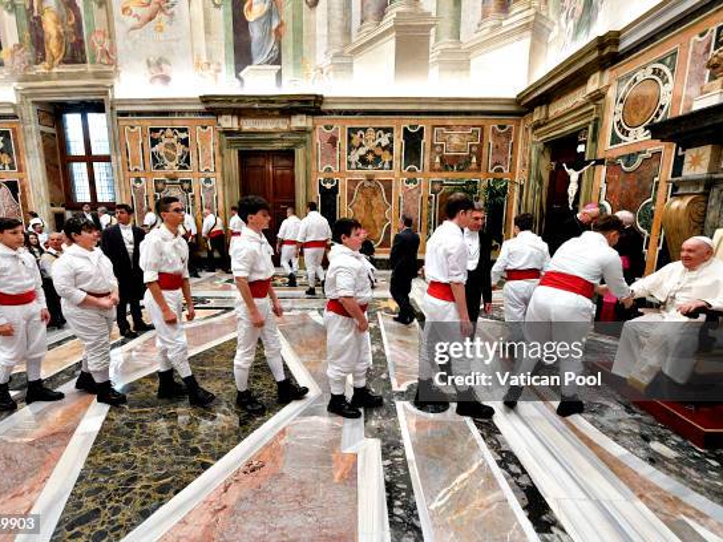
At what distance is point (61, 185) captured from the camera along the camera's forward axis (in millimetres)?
9361

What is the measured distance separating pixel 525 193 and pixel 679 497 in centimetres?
701

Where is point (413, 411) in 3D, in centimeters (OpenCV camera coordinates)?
(43, 116, 302)

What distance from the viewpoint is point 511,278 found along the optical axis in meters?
3.77

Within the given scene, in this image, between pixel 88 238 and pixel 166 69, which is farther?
pixel 166 69

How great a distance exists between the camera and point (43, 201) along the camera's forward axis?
8.75 meters

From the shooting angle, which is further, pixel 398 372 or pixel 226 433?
pixel 398 372

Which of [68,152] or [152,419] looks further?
[68,152]

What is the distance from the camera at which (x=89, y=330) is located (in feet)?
9.31

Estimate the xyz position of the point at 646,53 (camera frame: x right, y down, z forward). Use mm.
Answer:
(3656, -2795, 4832)

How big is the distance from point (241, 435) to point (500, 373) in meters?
2.53

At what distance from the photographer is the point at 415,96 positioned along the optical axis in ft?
27.8

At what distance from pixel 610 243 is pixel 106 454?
4.03m

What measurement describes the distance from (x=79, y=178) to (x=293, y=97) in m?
6.46

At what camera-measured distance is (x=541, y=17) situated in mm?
7270

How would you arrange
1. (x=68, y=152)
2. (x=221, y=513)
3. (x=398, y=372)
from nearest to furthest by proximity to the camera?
(x=221, y=513), (x=398, y=372), (x=68, y=152)

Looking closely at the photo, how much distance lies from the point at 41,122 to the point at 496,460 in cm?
1189

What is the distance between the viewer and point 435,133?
8.75 metres

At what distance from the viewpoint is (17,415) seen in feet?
9.10

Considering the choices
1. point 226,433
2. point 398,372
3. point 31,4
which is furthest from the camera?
point 31,4

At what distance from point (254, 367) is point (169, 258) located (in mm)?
1494

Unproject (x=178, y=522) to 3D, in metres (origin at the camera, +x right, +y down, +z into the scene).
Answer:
(-0.98, 1.35, 1.89)

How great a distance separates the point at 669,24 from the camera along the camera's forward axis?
14.5 feet
